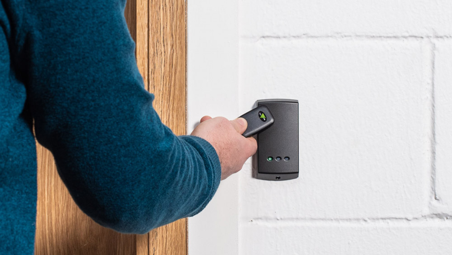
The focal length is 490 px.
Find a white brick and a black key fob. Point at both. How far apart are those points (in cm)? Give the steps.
White brick: at (345, 127), depth ≈ 65.4 cm
Black key fob: at (257, 120), depth ≈ 61.2 cm
Difference across the image ≈ 11.9 cm
Depth difference = 65.4 - 61.2 = 4.2 cm
Straight-line distance = √(difference across the image² + depth difference²) = √(11.9² + 4.2²) = 12.6 cm
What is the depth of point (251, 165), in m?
0.66
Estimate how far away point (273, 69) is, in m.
0.66
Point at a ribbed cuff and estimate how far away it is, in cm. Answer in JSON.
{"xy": [209, 165], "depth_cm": 48.6}
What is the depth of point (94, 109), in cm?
39.0
